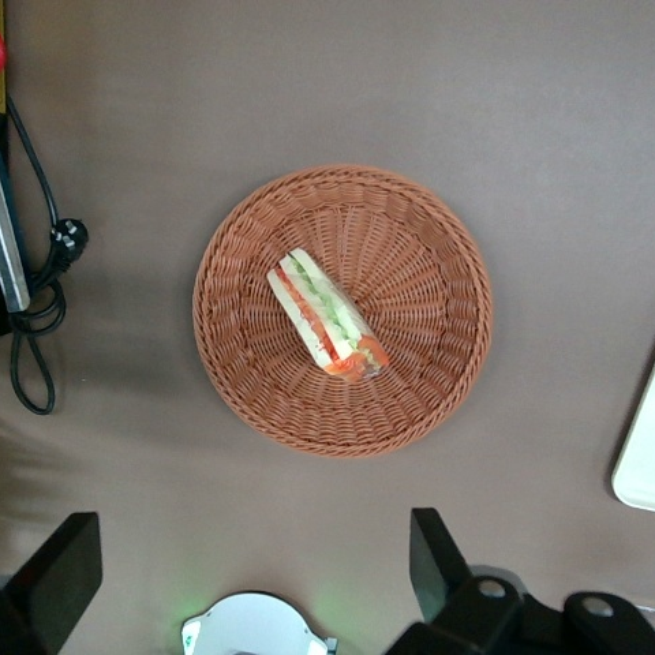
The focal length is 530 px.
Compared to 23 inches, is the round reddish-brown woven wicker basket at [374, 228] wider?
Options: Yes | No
No
